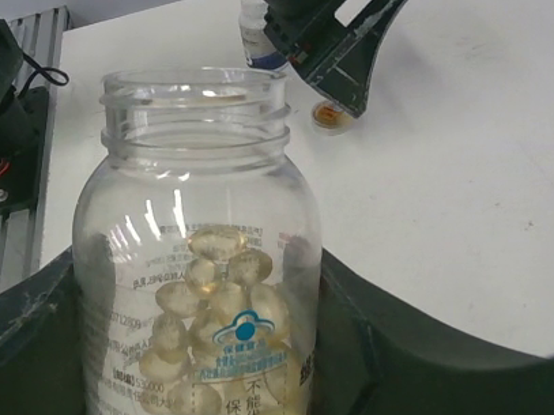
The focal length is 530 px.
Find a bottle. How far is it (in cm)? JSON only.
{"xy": [198, 227], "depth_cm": 9.2}
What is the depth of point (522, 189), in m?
0.432
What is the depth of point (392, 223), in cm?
43.6
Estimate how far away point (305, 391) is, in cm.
10.6
